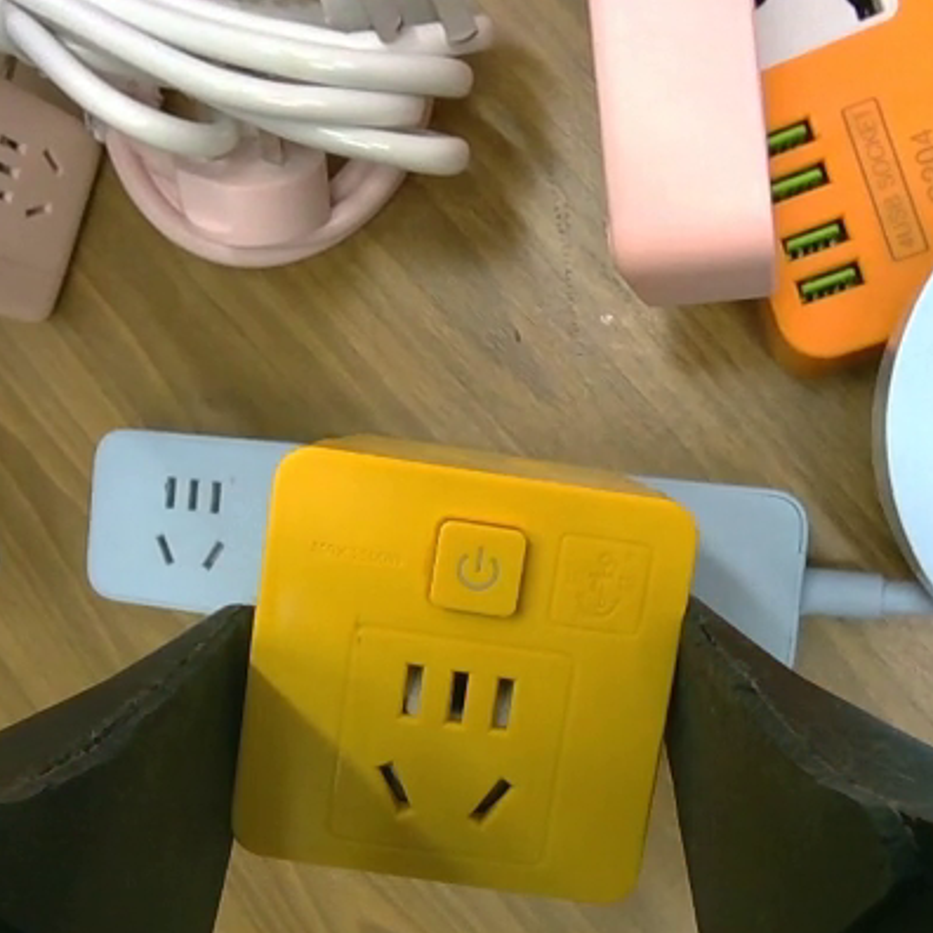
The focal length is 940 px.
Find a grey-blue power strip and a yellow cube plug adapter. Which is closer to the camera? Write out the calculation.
Grey-blue power strip: pixel (170, 517), depth ~ 23.0 cm
Yellow cube plug adapter: pixel (470, 660), depth ~ 12.7 cm
Compare the depths: 12.7 < 23.0
Closer: yellow cube plug adapter
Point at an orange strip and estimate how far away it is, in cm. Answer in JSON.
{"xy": [851, 166], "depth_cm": 18.4}
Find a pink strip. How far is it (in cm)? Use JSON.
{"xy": [677, 116], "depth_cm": 15.1}
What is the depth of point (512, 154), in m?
0.234
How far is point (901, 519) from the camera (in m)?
0.154
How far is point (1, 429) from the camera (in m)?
0.275
